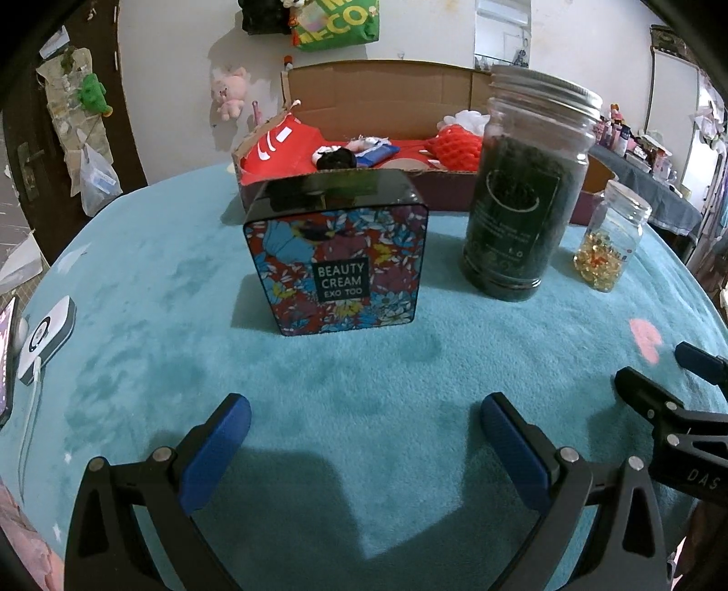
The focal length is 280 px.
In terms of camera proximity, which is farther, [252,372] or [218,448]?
[252,372]

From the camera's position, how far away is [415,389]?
117 millimetres

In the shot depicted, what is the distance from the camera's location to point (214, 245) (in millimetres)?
198

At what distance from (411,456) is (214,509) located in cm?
8.3

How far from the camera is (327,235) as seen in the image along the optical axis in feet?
0.32

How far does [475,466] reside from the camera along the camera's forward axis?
93mm

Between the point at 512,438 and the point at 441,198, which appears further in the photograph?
the point at 441,198

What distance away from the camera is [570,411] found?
0.336 ft

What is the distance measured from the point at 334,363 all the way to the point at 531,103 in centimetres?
14.8

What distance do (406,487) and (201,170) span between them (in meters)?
0.51

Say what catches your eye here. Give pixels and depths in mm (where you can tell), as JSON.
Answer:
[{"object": "tall tea jar", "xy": [523, 191], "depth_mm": 105}, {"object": "cardboard box", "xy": [373, 91], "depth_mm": 320}, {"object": "red mesh puff", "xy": [455, 146]}, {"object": "white puff", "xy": [464, 121], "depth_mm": 303}, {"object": "floral tin", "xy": [337, 255], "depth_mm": 106}, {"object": "small capsule jar", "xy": [610, 241]}]

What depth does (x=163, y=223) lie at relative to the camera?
244 mm

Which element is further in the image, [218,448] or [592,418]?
[592,418]

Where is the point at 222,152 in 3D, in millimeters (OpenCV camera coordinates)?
(-714, -819, 1098)

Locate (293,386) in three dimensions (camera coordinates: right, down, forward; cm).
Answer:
(-3.2, 3.1, 11.9)

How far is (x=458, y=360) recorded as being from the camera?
4.97 inches

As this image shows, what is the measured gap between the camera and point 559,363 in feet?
0.40

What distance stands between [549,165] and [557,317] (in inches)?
3.66
